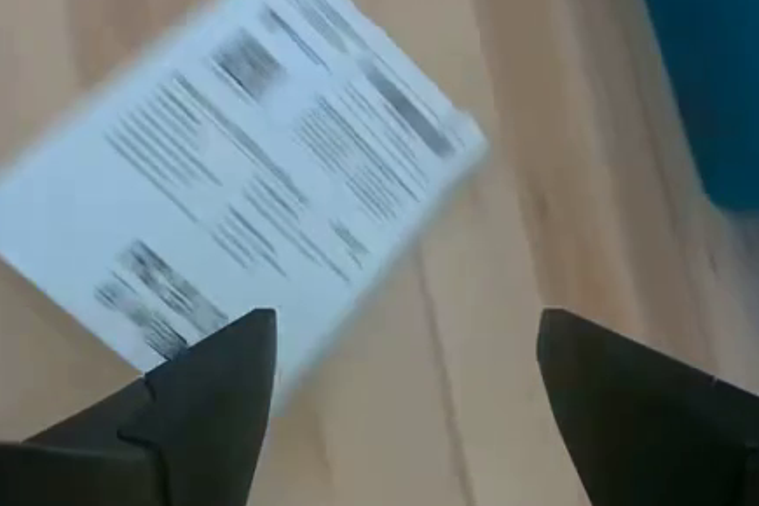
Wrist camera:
How wide do my fingers need to spread to hold the packet (meters)?
=> 0.111m.
What's the depth to the packet (meters)?
=> 0.139m.
